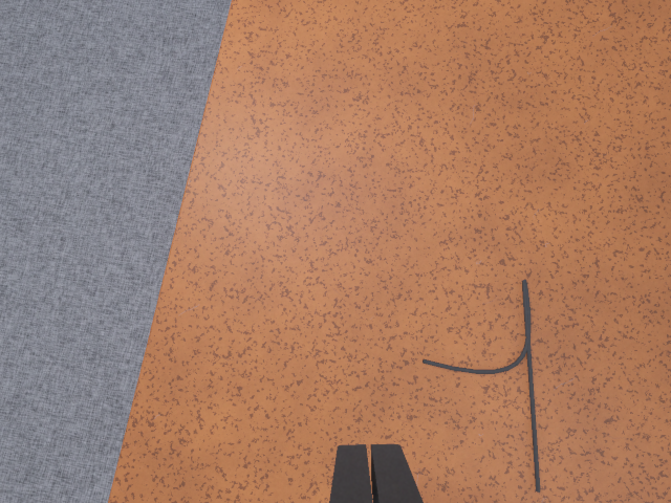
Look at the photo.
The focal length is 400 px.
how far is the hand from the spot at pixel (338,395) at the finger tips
approximately 23.6 cm
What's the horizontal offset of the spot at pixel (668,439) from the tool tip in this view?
23.9 cm right
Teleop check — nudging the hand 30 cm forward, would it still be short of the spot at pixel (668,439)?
nope
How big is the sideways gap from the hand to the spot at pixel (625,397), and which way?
21.1 cm right
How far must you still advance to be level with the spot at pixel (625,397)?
approximately 20.4 cm
